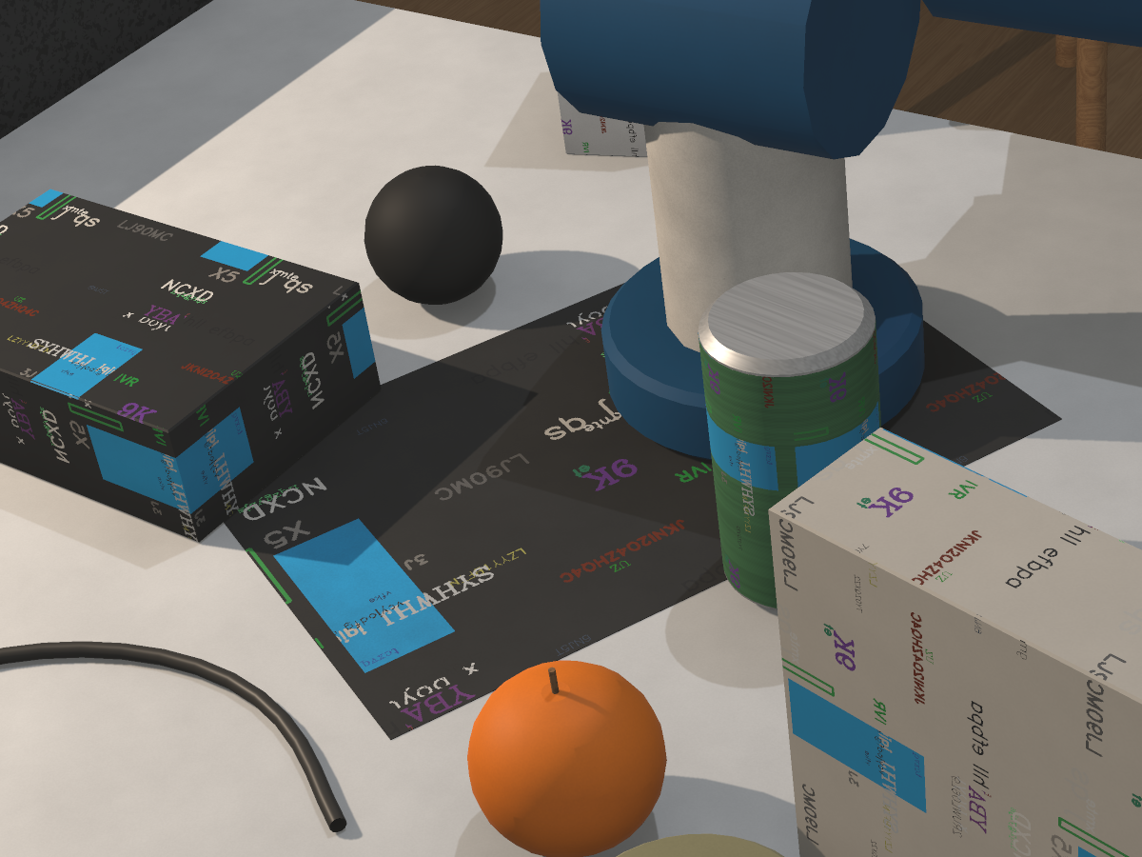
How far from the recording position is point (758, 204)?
0.935 m

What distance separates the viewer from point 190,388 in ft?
3.192

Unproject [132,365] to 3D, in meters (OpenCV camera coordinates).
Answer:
(-0.190, -0.027, 0.993)

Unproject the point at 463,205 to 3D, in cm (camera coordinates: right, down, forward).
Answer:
(-5.0, -10.5, 107.6)

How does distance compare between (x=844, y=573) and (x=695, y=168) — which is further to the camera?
(x=695, y=168)

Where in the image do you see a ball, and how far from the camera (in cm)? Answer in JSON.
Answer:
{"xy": [433, 235], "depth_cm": 106.9}

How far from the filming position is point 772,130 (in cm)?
89.3

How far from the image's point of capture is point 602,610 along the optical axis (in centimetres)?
91.7

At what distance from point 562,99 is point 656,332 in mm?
233

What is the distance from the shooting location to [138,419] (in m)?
0.959

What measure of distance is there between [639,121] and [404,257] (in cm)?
17.6

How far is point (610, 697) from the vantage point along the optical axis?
788 mm

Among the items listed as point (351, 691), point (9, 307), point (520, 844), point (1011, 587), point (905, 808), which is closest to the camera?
point (1011, 587)

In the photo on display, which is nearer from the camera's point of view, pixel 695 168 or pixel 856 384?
pixel 856 384

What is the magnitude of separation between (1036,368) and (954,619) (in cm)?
37.4

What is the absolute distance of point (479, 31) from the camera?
134.9cm

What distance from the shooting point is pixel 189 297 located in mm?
1032

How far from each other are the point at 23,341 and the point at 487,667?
277 mm
